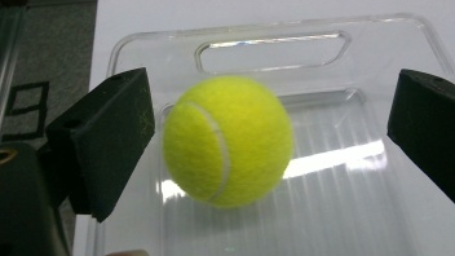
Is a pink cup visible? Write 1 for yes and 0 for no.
0
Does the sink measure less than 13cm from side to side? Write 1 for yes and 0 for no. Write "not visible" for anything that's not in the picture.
not visible
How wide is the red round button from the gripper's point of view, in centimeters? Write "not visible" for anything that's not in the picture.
not visible
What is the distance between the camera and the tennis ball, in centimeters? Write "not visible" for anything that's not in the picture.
About 12.1cm
